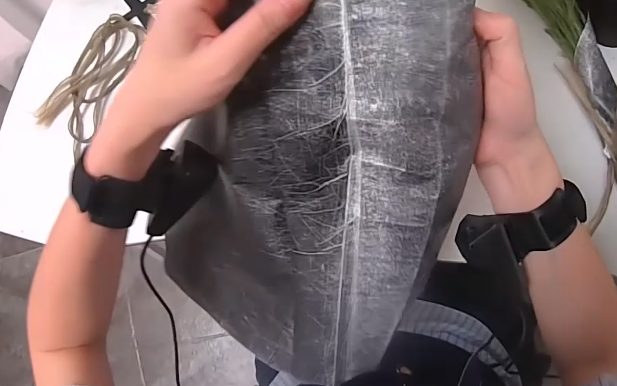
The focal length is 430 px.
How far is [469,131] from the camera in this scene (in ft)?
0.75

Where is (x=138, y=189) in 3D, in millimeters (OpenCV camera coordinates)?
(-103, -1, 245)

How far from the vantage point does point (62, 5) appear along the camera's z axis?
0.59m

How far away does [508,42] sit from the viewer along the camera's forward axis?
0.682ft

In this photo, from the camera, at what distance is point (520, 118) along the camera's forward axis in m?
0.23

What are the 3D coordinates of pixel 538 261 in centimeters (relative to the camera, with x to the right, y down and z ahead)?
(17.0, 5.3, 28.1)

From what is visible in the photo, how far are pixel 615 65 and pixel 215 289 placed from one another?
50.6cm

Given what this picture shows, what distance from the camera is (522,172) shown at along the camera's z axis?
25.3cm

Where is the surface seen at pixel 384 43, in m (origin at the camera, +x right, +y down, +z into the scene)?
(0.036, -0.070, 0.190)

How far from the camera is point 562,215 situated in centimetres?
25.9

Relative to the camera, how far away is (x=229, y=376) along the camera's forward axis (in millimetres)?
1094

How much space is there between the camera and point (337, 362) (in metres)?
0.27

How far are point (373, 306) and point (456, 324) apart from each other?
0.805 ft

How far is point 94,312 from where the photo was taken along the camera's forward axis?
26.3cm
